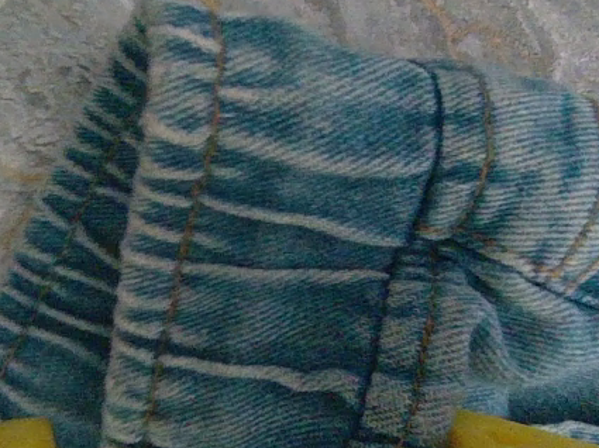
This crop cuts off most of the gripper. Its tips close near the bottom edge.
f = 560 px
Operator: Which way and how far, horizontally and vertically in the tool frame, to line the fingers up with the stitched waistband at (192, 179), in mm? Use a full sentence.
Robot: In the gripper frame, pointing the fingers straight at the stitched waistband at (192, 179) calls for a shift of 7 mm to the left and 43 mm up.
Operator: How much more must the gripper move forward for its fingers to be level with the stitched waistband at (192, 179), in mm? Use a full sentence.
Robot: The stitched waistband at (192, 179) lies ahead of the gripper tips, along the gripper axis, by 11 mm.
